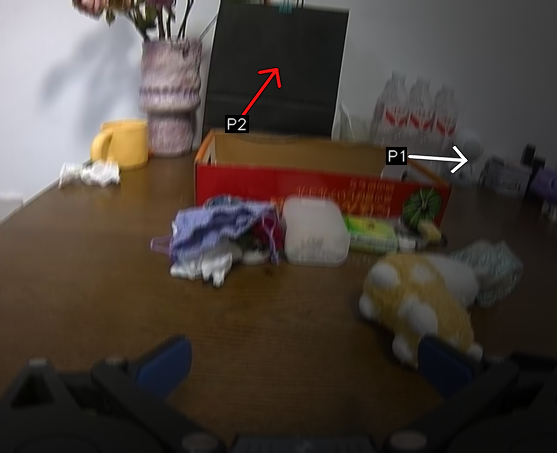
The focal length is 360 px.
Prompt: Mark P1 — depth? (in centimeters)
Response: 76.6 centimeters

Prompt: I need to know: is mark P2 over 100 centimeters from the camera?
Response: no

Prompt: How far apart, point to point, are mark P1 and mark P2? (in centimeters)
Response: 48.8 centimeters

